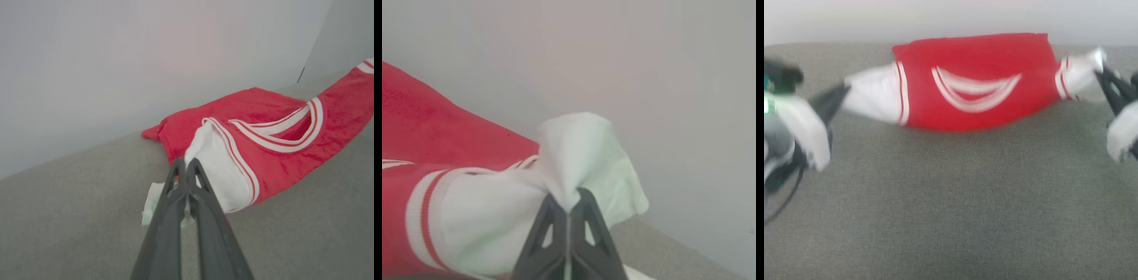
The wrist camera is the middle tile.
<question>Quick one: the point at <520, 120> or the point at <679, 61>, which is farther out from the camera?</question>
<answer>I think the point at <520, 120>.</answer>
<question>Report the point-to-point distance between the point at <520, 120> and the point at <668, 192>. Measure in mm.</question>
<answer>I'd say 242 mm.</answer>
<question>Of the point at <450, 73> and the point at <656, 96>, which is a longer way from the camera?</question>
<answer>The point at <450, 73> lies farther out.</answer>
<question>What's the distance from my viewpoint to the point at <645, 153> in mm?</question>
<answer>493 mm.</answer>
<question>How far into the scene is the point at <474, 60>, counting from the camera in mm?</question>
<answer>512 mm or so.</answer>
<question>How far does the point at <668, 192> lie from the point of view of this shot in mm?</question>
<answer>514 mm, roughly.</answer>
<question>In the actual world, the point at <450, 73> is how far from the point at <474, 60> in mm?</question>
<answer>I'd say 54 mm.</answer>
